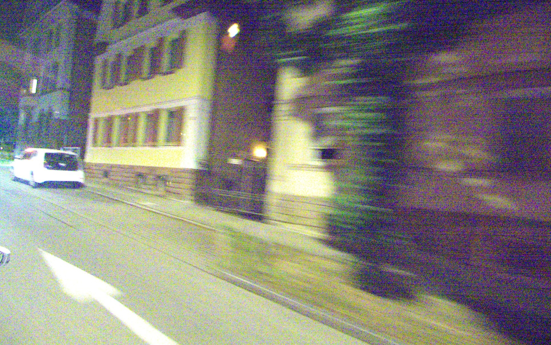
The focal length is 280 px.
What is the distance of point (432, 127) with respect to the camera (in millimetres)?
6220

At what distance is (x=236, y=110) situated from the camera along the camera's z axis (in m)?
12.6

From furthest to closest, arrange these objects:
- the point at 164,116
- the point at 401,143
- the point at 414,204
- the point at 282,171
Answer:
the point at 164,116 → the point at 282,171 → the point at 414,204 → the point at 401,143

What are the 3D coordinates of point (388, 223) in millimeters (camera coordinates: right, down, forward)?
(1485, 556, 3780)

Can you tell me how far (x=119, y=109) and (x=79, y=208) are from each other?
7706 millimetres

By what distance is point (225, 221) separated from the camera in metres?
8.45

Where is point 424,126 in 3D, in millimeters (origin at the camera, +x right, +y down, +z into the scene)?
(3286, -1146, 6308)

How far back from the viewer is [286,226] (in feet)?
26.8

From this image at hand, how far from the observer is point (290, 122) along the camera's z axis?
8.32 m

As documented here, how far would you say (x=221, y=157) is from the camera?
39.2 feet

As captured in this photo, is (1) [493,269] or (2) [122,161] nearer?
(1) [493,269]

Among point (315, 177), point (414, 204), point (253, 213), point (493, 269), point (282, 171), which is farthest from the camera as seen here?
point (253, 213)

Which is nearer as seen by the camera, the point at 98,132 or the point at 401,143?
the point at 401,143

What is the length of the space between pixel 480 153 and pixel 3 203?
37.7 feet

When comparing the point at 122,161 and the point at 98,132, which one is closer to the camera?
the point at 122,161

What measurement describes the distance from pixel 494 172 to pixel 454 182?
713 mm

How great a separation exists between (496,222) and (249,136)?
1004 centimetres

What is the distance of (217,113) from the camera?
1164 centimetres

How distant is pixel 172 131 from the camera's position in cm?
1247

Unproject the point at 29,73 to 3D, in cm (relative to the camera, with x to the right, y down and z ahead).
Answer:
(-1906, -791, 2187)

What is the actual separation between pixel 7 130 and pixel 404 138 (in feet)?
278

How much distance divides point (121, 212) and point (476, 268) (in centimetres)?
902

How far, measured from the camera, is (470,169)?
579 centimetres
